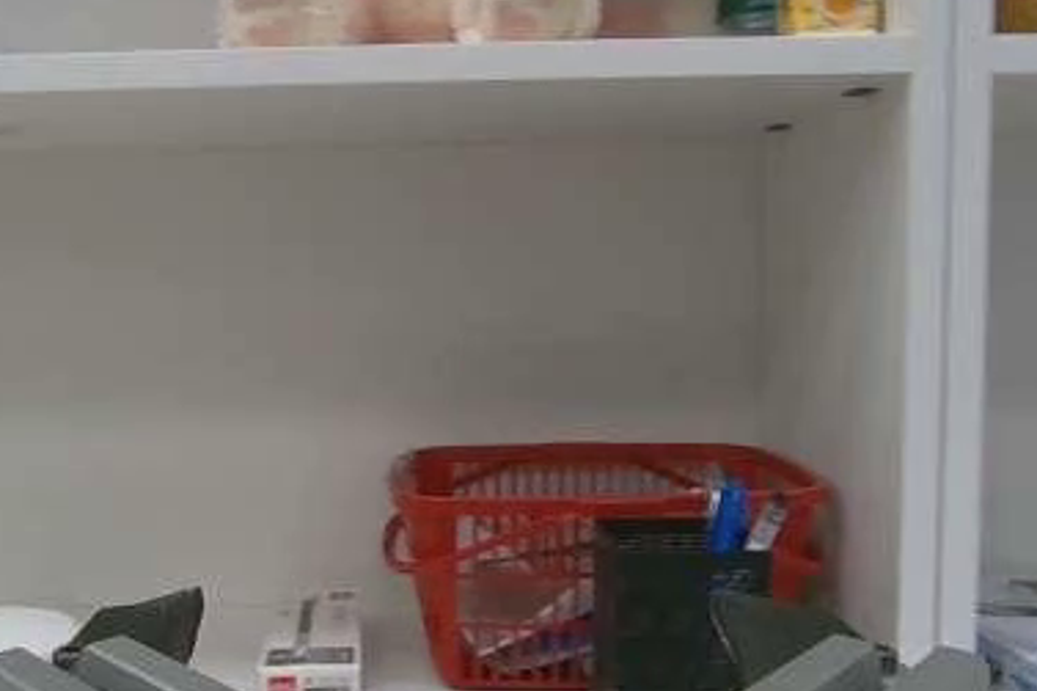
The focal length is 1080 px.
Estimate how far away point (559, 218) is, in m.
0.747
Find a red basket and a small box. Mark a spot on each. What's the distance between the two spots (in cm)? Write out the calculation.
Red basket: at (490, 532), depth: about 58.7 cm
Small box: at (306, 664), depth: about 59.9 cm
Difference in the image plane: about 12.6 cm
Depth difference = 59.9 - 58.7 = 1.2 cm
Distance = sqrt(difference in the image plane^2 + depth difference^2) = sqrt(12.6^2 + 1.2^2) = 12.7 cm
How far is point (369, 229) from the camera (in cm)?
75.0
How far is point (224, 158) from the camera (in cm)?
74.9
